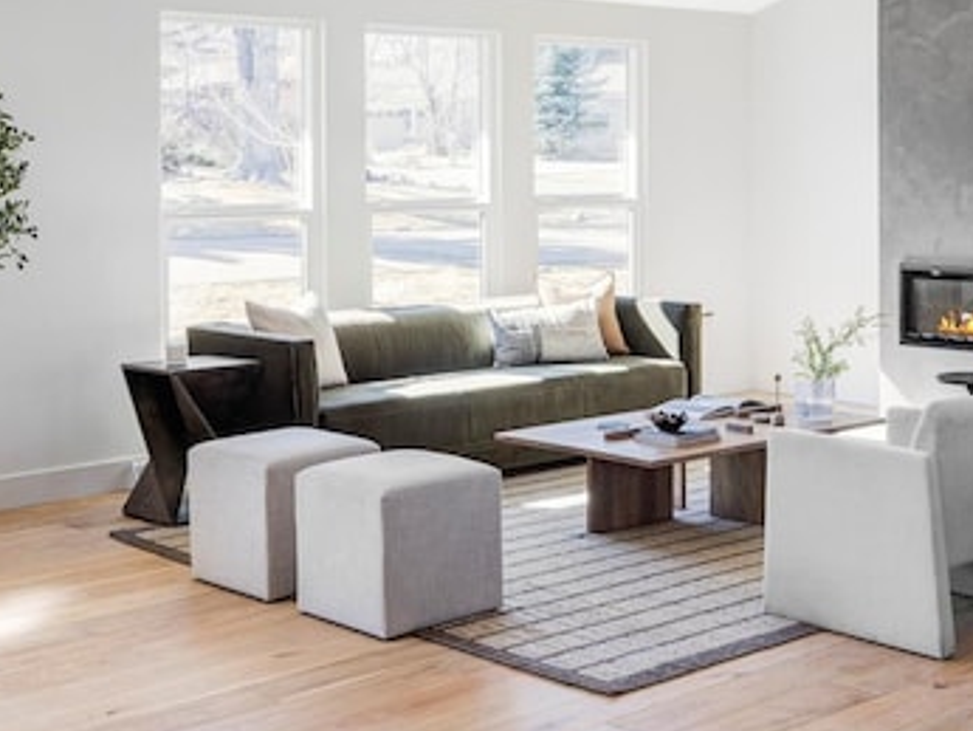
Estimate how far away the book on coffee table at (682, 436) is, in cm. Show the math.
Edges: (634, 440), (721, 438)
Real size ≈ 31.0 cm
Size in the image = sqrt((721 - 634)^2 + (440 - 438)^2) = 87 px
Focal length ≈ 1560 px
Distance = focal length * real size / size in the image = 1560 * 31.0 / 87 = 555.9 cm
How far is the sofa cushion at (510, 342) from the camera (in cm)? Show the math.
Edges: (514, 309), (514, 367)
Real size ≈ 26.6 cm
Size in the image = 367 - 309 = 58 px
Distance = focal length * real size / size in the image = 1560 * 26.6 / 58 = 715.4 cm
